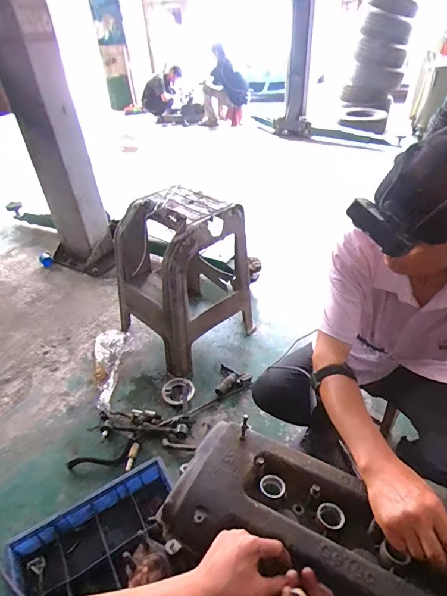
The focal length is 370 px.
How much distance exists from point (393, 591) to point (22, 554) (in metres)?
0.943

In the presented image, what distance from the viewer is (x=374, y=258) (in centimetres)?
73.4

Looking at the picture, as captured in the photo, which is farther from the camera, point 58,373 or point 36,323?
point 36,323

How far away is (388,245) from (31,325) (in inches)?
60.19

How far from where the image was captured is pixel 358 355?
3.213 ft

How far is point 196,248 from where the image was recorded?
1.244m

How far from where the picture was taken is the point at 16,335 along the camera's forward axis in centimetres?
152.0

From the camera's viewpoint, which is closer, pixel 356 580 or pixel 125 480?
pixel 356 580

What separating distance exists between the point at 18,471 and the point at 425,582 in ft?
3.677

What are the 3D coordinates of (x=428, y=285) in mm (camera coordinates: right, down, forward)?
(398, -24, 712)

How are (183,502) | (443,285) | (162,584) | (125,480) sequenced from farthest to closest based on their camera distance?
(125,480)
(443,285)
(183,502)
(162,584)

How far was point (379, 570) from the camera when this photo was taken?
17.39 inches

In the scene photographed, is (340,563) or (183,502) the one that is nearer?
(340,563)

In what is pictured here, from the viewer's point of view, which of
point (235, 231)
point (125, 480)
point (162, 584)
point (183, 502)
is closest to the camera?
point (162, 584)

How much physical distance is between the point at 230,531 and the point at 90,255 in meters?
1.731

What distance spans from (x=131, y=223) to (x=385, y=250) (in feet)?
3.361

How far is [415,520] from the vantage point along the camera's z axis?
445mm

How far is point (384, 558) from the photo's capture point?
1.575 feet

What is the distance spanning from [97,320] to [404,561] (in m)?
1.424

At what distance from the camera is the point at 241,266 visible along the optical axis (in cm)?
144.5

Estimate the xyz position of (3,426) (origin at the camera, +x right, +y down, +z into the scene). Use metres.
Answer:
(-0.761, 0.444, 1.265)

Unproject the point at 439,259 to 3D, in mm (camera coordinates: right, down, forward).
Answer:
(345, -62, 586)

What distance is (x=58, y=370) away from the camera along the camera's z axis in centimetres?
144.6
